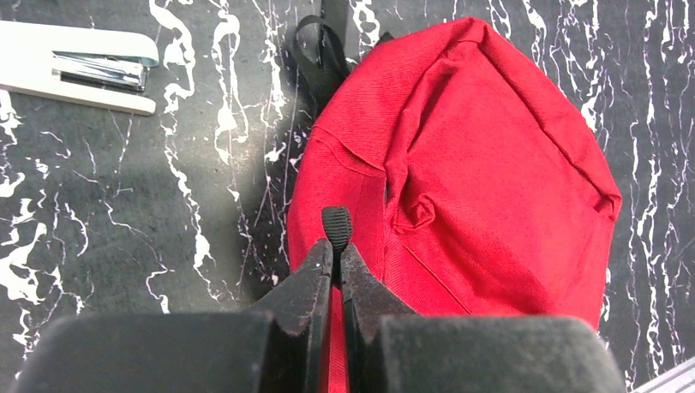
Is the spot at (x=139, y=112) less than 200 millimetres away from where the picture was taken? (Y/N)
N.
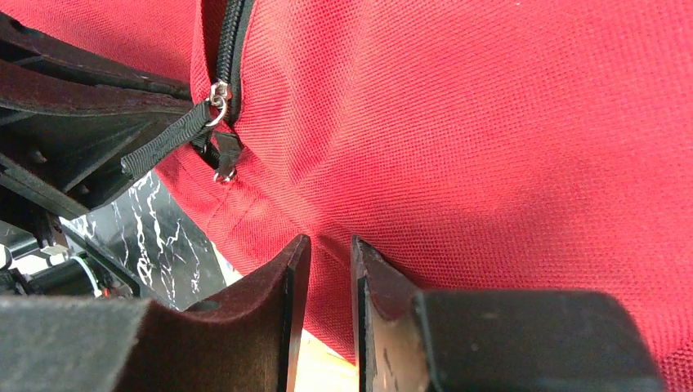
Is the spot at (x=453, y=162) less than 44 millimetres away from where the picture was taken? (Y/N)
N.
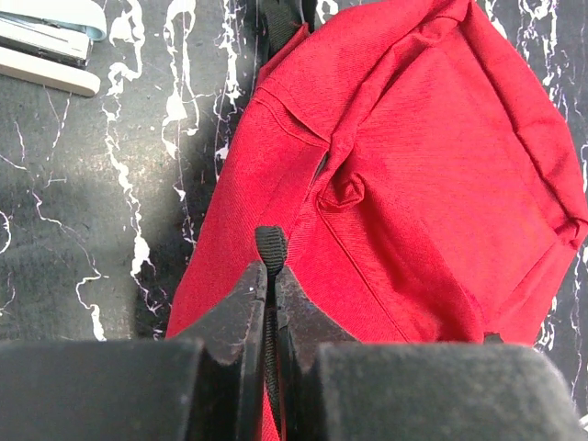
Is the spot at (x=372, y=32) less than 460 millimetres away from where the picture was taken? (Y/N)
Y.
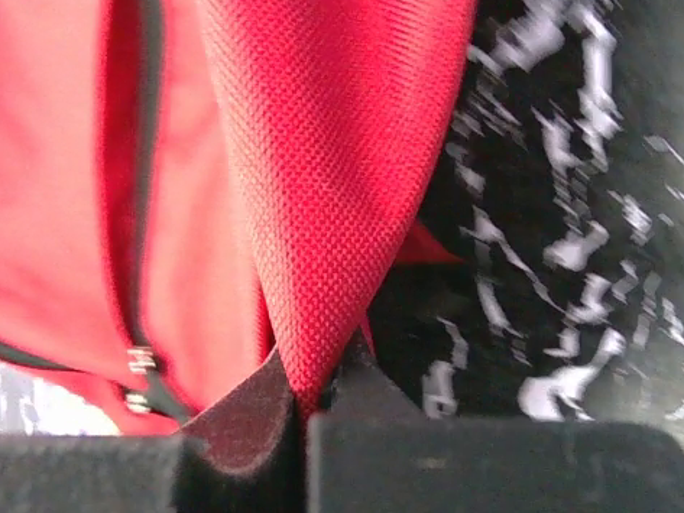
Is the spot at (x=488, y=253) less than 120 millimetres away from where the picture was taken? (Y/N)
N.
